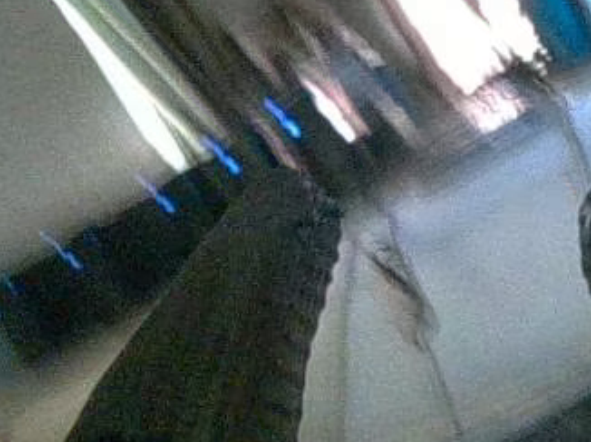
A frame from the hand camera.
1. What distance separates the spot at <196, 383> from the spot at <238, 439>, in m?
It's about 0.006 meters.
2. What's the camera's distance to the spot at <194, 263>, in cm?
8.2 centimeters or so.
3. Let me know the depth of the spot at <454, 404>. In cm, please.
Approximately 58.5 centimeters.
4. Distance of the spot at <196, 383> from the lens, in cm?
Roughly 6.9 centimeters.
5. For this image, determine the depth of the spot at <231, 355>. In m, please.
0.071 meters or so.
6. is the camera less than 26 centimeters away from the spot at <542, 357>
Nope
